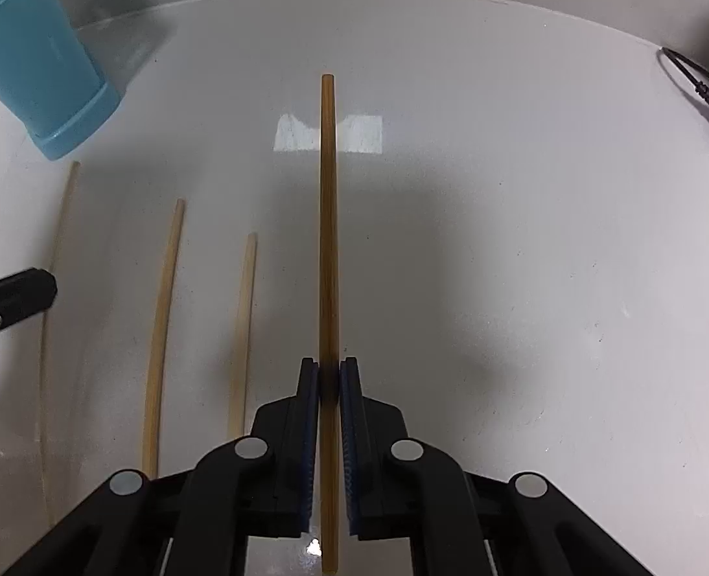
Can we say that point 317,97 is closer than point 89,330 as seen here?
No

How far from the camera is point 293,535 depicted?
6.9 cm

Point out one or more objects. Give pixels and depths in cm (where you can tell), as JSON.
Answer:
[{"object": "darker chopstick", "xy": [327, 189]}, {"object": "counter", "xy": [549, 208], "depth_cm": 21.4}, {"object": "holder", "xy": [31, 66], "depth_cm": 15.9}]

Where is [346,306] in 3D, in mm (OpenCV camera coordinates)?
(-4, 9, 197)

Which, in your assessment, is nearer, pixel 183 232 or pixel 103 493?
pixel 103 493

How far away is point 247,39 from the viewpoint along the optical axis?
0.857 feet

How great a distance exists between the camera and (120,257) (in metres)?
0.205

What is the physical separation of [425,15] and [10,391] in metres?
0.413

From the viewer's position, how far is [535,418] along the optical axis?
0.587 ft

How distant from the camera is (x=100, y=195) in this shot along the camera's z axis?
8.60 inches

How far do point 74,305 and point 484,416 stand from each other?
23.6 centimetres

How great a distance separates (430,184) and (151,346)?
0.578 ft

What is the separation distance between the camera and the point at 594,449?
173 mm

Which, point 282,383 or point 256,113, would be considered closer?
point 282,383

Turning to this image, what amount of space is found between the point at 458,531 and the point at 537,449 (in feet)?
0.470

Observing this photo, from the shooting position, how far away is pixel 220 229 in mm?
210

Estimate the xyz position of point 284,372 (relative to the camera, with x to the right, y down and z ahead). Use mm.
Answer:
(-33, 41, 187)

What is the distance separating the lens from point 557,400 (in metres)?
0.182
